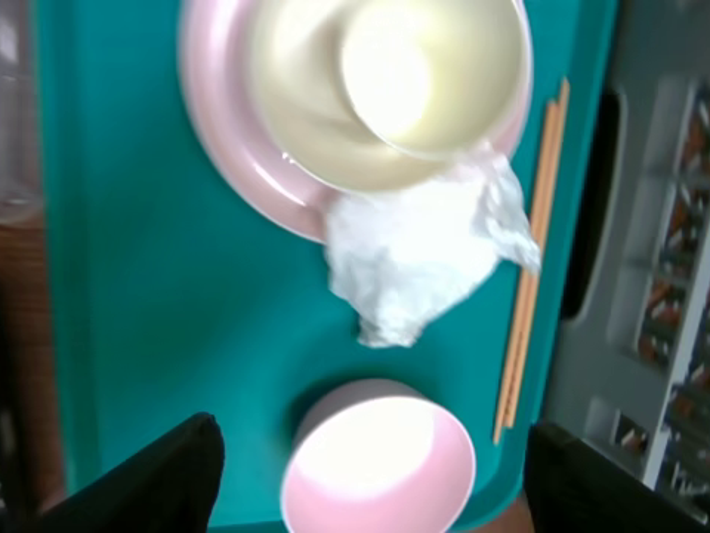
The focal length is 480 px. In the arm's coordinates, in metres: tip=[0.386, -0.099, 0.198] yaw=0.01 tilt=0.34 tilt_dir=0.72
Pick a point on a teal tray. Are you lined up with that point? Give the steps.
Teal tray: at (204, 326)
Going straight down, the gripper lands at: (287, 247)
Gap right in the picture ≈ -0.050 m
Gap up in the picture ≈ -0.045 m
Picture right, in the arm's axes = (cos(yaw), sin(yaw)) = (cos(0.01), sin(0.01)) = (1.000, 0.010)
Picture up, in the arm's axes = (-sin(yaw), cos(yaw)) = (-0.010, 1.000)
Move = gap right × picture right + gap up × picture up = -0.050 × (1.000, 0.010) + (-0.045) × (-0.010, 1.000) = (-0.050, -0.045) m
Goal = tip + move = (0.386, -0.099) + (-0.050, -0.045) = (0.336, -0.144) m
Length of the move = √((-0.050)² + (-0.045)²) = 0.067 m
Lined up (within 0.02 m)? 0.067 ≥ 0.02, so no
